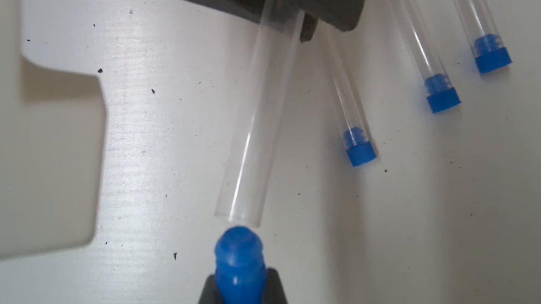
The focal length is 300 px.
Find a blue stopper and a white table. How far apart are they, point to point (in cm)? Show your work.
Blue stopper: pixel (238, 266), depth ~ 8.0 cm
White table: pixel (495, 229), depth ~ 18.9 cm
Difference in the image plane ~ 16.5 cm
Depth difference = 18.9 - 8.0 = 10.9 cm
Straight-line distance = sqrt(difference in the image plane**2 + depth difference**2) = sqrt(16.5**2 + 10.9**2) = 19.8 cm
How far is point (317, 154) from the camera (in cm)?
19.7
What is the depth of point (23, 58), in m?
0.051
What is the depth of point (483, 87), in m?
0.195
